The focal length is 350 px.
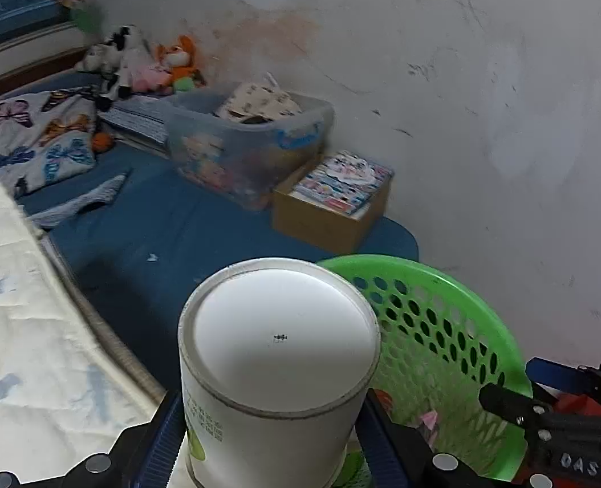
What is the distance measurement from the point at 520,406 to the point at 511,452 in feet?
0.32

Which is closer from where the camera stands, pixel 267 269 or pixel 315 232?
pixel 267 269

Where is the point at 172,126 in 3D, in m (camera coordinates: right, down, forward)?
(-0.355, -0.350, 0.928)

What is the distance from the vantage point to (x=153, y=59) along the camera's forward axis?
1189 millimetres

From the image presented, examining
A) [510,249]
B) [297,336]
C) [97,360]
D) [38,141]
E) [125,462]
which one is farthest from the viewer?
[38,141]

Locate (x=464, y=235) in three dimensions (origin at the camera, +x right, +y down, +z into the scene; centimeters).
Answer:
(41.9, -3.7, 83.4)

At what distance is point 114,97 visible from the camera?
121.9cm

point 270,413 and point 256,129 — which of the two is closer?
point 270,413

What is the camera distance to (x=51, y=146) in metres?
1.05

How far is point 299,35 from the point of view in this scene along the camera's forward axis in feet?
2.85

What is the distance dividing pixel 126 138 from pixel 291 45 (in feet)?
2.52

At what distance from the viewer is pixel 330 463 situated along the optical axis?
98 mm

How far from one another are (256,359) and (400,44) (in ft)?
2.81

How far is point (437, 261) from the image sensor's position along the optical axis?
918 millimetres

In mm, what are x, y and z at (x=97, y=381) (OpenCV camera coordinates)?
(-133, 86, 189)

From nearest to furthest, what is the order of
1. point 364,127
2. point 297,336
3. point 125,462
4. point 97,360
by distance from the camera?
point 125,462, point 297,336, point 97,360, point 364,127

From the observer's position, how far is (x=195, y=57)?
114.7 cm

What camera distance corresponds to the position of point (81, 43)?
1609 mm

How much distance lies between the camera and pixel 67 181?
104.3 centimetres

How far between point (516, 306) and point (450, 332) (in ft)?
1.96

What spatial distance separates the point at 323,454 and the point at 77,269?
797 millimetres

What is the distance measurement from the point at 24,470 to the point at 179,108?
898 mm

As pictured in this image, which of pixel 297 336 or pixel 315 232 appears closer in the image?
pixel 297 336
